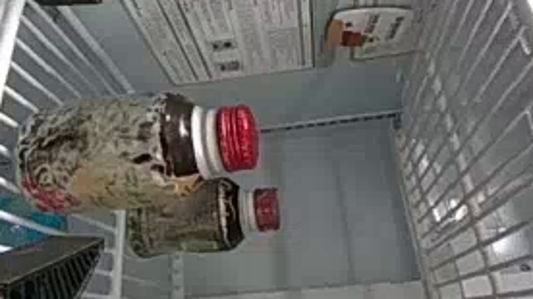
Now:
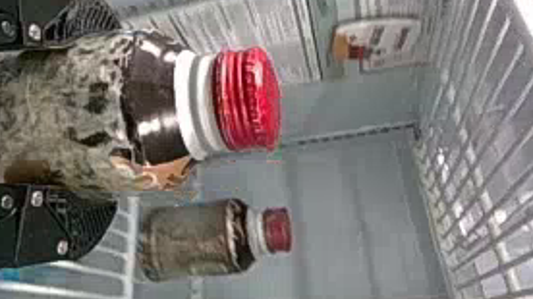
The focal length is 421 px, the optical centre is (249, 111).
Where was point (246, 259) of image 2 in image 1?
[236, 236]
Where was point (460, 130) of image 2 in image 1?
[445, 118]
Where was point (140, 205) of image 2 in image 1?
hidden
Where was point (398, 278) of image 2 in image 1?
[375, 261]
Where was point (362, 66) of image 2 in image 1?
[353, 54]
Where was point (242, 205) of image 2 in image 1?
[233, 185]
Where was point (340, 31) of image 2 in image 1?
[337, 18]
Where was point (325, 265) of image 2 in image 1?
[305, 247]
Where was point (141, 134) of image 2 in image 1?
moved
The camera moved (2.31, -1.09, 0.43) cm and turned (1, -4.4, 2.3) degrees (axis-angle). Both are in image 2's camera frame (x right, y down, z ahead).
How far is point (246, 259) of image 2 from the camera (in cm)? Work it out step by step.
In image 1: (236, 236)
Lens distortion: small
Without the rotation = (236, 236) rotated by (-1, 4.4, -2.3) degrees = (274, 244)
Shift in x = 274 - 246 = 28 px
Pixels from centre = 274 - 249 = 25 px
Depth = (focal length * move right - pixels from centre * move ahead) / shift = (421 * 2.31 - 25 * 0.43) / 28 = (972.51 - 10.75) / 28 = 961.76 / 28 = 34.3 cm
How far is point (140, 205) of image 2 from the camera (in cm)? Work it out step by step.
In image 1: hidden, so can't triangulate
Depth ~ 37.8 cm
